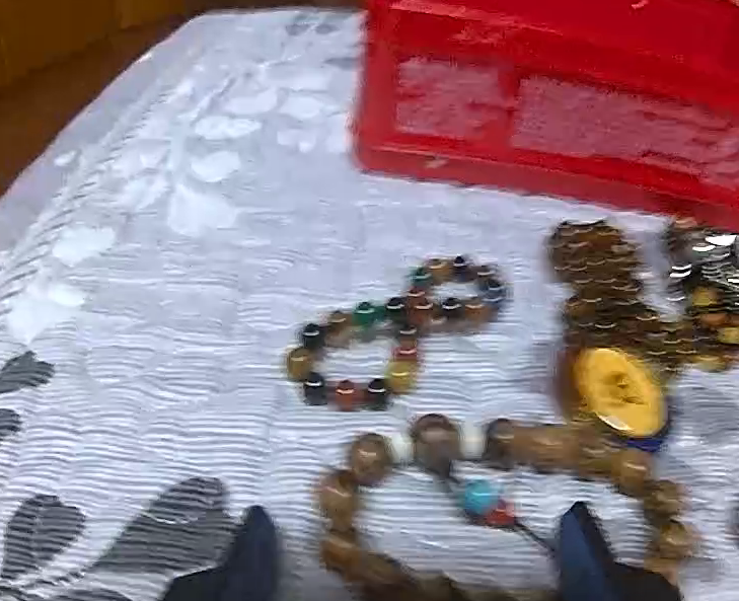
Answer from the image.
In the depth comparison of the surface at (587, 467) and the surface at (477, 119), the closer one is the surface at (587, 467).
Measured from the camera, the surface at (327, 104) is 0.285 meters away.
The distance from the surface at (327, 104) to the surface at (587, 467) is 0.210 meters.
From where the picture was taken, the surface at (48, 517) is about 0.124 meters away.
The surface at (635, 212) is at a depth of 0.237 meters.
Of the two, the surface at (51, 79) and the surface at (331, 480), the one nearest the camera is the surface at (331, 480).
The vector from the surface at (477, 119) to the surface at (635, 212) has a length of 0.077 meters.
